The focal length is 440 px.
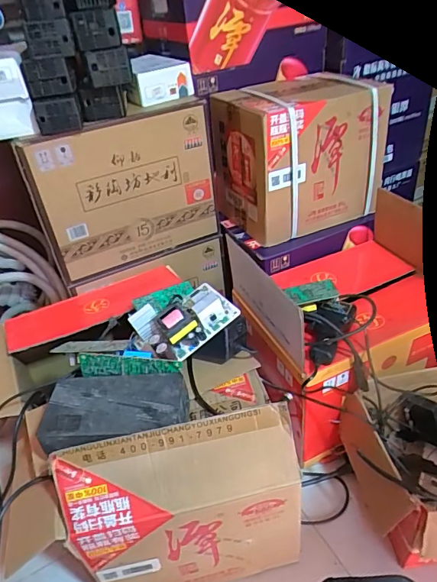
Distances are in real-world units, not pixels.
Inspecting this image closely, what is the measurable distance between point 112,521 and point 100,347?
27.3 cm

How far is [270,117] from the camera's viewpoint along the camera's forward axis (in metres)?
0.813

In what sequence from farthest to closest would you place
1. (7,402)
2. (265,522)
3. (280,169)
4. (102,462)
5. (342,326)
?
(280,169) → (342,326) → (7,402) → (265,522) → (102,462)

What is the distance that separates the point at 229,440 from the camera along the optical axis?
55.9 cm

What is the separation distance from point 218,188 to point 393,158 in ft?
1.699

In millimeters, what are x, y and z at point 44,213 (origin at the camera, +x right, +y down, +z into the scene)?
(-344, -153, 862)

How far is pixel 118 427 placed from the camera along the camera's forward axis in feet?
1.873

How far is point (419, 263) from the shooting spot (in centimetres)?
92.2

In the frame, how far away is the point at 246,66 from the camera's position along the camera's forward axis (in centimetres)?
97.0

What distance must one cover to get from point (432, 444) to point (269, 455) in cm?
44.8

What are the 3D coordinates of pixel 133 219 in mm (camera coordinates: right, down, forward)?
(-188, -158, 961)

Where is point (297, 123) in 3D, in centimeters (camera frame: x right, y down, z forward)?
(15.3, -32.5, 84.3)

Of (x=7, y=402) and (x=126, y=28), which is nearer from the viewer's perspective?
(x=7, y=402)

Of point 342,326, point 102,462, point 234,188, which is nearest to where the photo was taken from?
point 102,462

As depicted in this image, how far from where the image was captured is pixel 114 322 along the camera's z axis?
2.836 ft

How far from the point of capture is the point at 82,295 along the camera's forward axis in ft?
3.217

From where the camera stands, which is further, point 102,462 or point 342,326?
point 342,326

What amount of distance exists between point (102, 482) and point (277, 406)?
0.242 meters

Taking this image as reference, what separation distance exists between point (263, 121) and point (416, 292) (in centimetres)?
45.9

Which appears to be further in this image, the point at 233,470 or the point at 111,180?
the point at 111,180

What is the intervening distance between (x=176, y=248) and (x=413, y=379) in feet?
1.926

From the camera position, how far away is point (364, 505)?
0.833 meters

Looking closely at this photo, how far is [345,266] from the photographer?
100.4 centimetres
